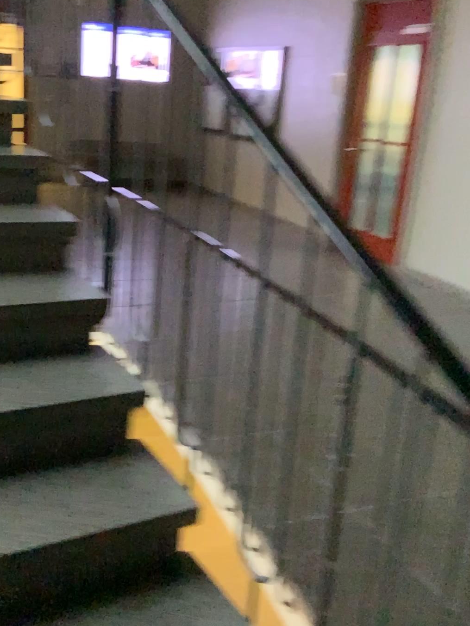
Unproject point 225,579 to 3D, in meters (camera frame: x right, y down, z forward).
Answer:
(-0.02, 0.58, 1.61)

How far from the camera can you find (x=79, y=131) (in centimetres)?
237

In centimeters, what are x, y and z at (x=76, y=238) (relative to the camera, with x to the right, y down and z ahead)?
(-50, -23, 231)

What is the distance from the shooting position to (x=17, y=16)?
9.67 ft

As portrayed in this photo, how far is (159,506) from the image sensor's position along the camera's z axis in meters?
1.61

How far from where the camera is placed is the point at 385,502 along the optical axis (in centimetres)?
284

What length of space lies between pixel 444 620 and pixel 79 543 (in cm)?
124

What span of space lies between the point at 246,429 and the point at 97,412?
1.48m

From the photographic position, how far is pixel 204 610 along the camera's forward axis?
1541mm

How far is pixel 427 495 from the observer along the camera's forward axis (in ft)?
9.42

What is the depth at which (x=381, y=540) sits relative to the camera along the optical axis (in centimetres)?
262

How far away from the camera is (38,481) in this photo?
169cm

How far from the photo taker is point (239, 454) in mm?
3156

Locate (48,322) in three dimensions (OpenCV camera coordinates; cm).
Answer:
(-50, 2, 198)
